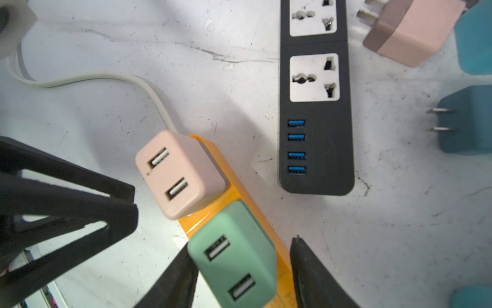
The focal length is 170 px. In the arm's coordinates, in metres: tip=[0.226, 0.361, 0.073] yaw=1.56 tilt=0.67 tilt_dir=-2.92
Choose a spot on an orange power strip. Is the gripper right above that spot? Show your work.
Orange power strip: pixel (192, 222)
Where the gripper would land: (240, 247)
Error right in the image ~ -0.040 m
Error up in the image ~ 0.006 m
Image right, in the arm's axes = (cos(yaw), sin(yaw)) = (cos(1.56), sin(1.56)) = (0.011, 1.000)
Image up, in the arm's axes = (-sin(yaw), cos(yaw)) = (-1.000, 0.011)
Move = error right * image right + error up * image up = -0.040 * (0.011, 1.000) + 0.006 * (-1.000, 0.011) = (-0.006, -0.040) m
New position = tip + move = (0.226, 0.361) + (-0.006, -0.040) = (0.220, 0.321) m
Length of the move = sqrt((-0.006)**2 + (-0.040)**2) = 0.040 m
Lined up (within 0.02 m)? 0.040 >= 0.02, so no
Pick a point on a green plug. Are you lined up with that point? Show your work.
Green plug: pixel (231, 248)
Where the gripper would land: (240, 247)
Error right in the image ~ 0.000 m
Error up in the image ~ 0.006 m
Image right, in the arm's axes = (cos(yaw), sin(yaw)) = (cos(1.56), sin(1.56)) = (0.011, 1.000)
Image up, in the arm's axes = (-sin(yaw), cos(yaw)) = (-1.000, 0.011)
Move = error right * image right + error up * image up = 0.000 * (0.011, 1.000) + 0.006 * (-1.000, 0.011) = (-0.006, 0.000) m
New position = tip + move = (0.226, 0.361) + (-0.006, 0.000) = (0.220, 0.361) m
Length of the move = sqrt((-0.006)**2 + 0.000**2) = 0.006 m
Lined up (within 0.02 m)? 0.006 < 0.02, so yes
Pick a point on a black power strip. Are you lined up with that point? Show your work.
Black power strip: pixel (316, 146)
Where the gripper would land: (240, 247)
Error right in the image ~ 0.049 m
Error up in the image ~ 0.055 m
Image right, in the arm's axes = (cos(yaw), sin(yaw)) = (cos(1.56), sin(1.56)) = (0.011, 1.000)
Image up, in the arm's axes = (-sin(yaw), cos(yaw)) = (-1.000, 0.011)
Move = error right * image right + error up * image up = 0.049 * (0.011, 1.000) + 0.055 * (-1.000, 0.011) = (-0.054, 0.050) m
New position = tip + move = (0.226, 0.361) + (-0.054, 0.050) = (0.172, 0.411) m
Length of the move = sqrt((-0.054)**2 + 0.050**2) = 0.074 m
Lined up (within 0.02 m)? 0.074 >= 0.02, so no
